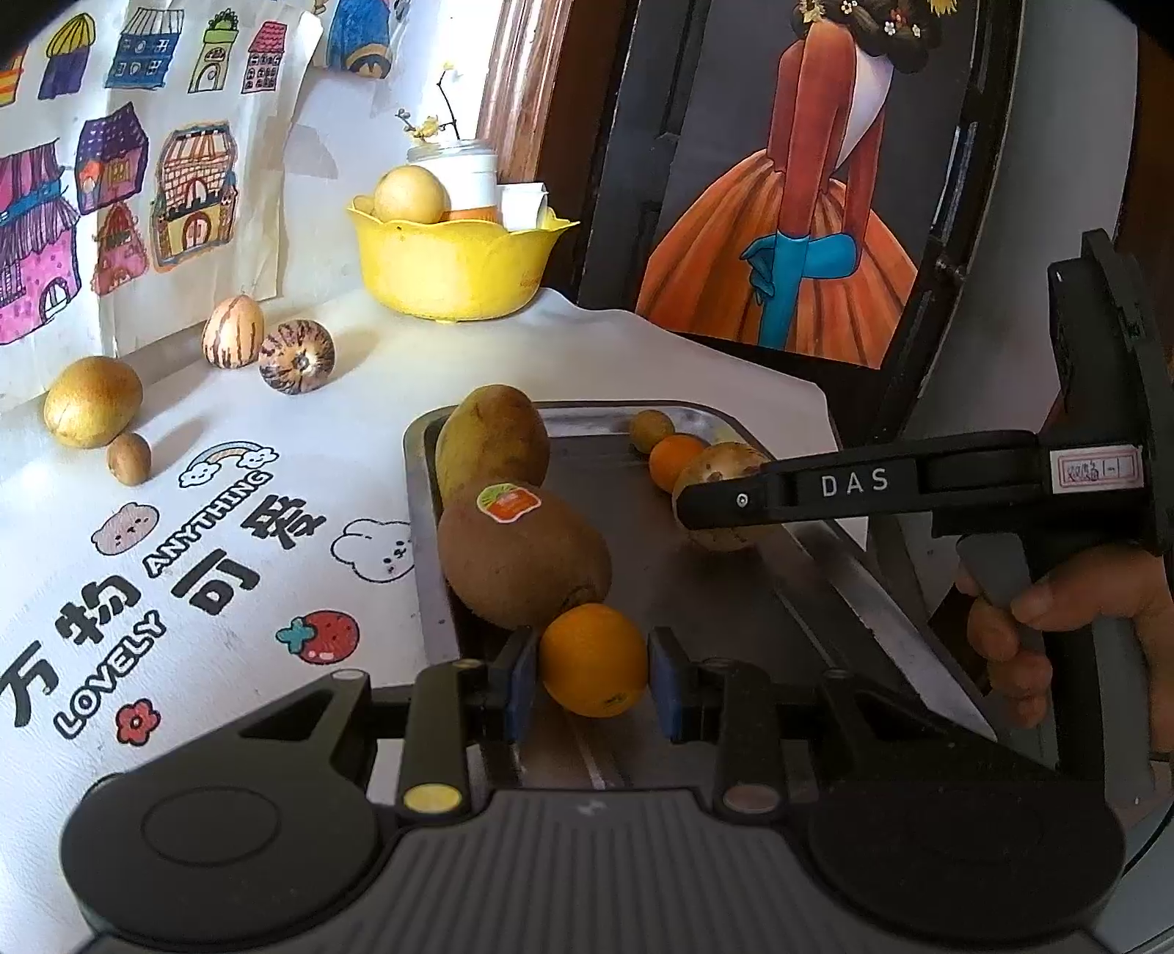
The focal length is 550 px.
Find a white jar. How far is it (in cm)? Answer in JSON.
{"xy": [467, 166], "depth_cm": 37.5}
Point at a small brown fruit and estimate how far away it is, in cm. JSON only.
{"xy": [128, 455], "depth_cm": 19.7}
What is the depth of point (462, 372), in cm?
37.3
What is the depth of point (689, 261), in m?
0.788
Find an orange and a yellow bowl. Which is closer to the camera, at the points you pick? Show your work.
Orange: pixel (593, 657), depth ≈ 13.6 cm
Yellow bowl: pixel (467, 269), depth ≈ 39.8 cm
Compare the depths: 13.6 < 39.8
Closer to the camera: orange
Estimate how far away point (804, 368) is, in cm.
97.8
